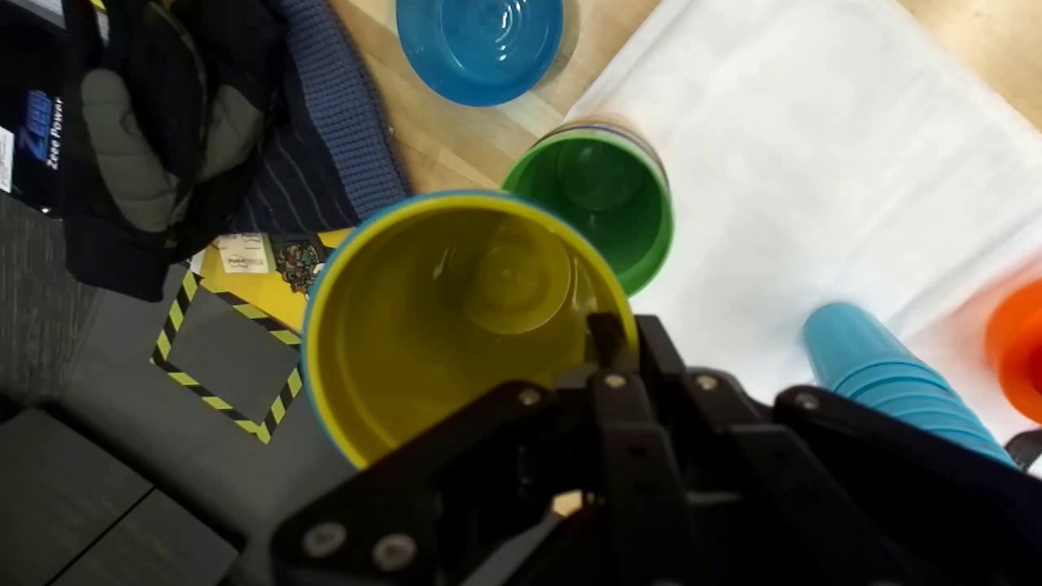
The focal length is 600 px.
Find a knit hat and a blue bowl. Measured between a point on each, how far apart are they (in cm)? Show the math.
Knit hat: at (330, 177), depth ~ 50.5 cm
Blue bowl: at (479, 43), depth ~ 47.0 cm
Offset across the image ~ 16.2 cm
Depth offset = 50.5 - 47.0 = 3.5 cm
Total distance = sqrt(offset across the image**2 + depth offset**2) = sqrt(16.2**2 + 3.5**2) = 16.6 cm
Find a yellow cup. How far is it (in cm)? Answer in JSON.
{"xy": [461, 287], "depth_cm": 24.1}
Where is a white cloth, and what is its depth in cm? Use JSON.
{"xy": [848, 153], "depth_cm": 44.4}
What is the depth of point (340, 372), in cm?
17.4
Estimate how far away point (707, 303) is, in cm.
50.8
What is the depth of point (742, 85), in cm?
43.9
